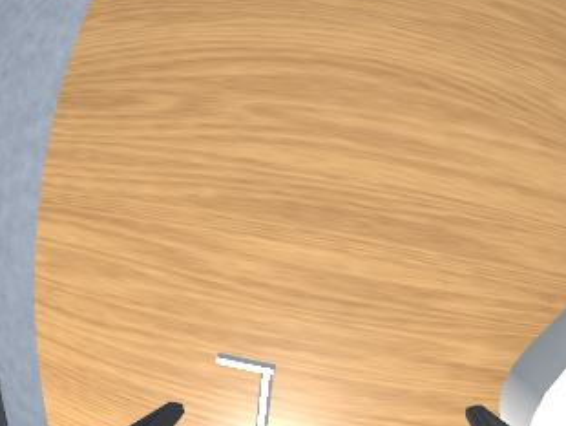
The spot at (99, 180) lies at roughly 17.2 cm from the camera.
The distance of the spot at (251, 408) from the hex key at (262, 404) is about 1.0 cm.
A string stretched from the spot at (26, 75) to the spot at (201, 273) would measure 154.3 cm.
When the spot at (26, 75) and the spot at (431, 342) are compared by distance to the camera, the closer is the spot at (431, 342).
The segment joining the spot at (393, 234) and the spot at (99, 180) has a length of 14.4 cm.
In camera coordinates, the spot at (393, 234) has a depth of 14.7 cm.
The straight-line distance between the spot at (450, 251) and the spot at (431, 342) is 4.1 cm.
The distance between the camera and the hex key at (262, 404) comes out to 15.0 cm.
